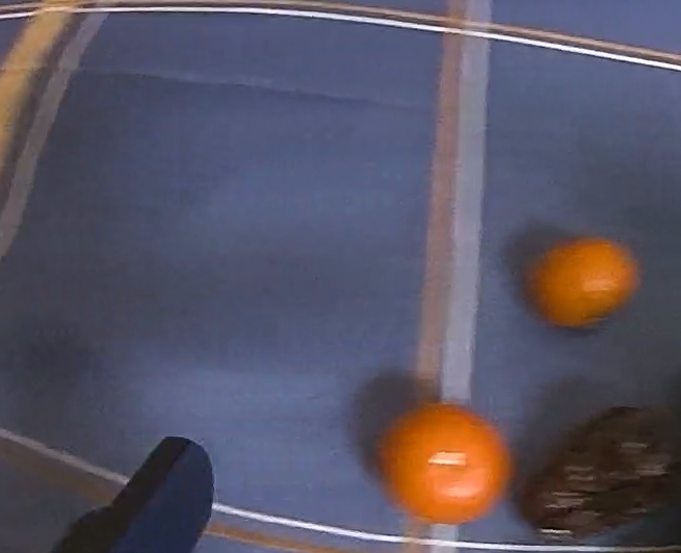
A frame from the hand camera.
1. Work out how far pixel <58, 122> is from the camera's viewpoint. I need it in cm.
It's about 27.7 cm away.
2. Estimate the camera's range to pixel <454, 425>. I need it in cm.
18.8 cm or so.
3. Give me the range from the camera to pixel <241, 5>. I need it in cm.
It's roughly 29.8 cm from the lens.
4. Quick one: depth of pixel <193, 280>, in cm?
I'd estimate 24.2 cm.
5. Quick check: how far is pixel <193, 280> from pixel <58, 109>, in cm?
Straight line: 12.0 cm.
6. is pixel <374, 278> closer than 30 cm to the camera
yes
